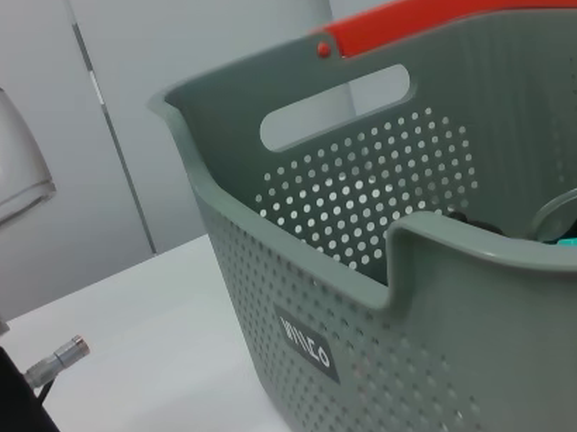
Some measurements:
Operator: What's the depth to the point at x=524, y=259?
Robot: 19.8 centimeters.
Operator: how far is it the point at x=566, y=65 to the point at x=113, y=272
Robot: 49.6 centimeters.
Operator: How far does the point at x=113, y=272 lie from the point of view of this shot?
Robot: 84.6 centimeters.
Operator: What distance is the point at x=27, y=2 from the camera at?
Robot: 75.0 centimeters.
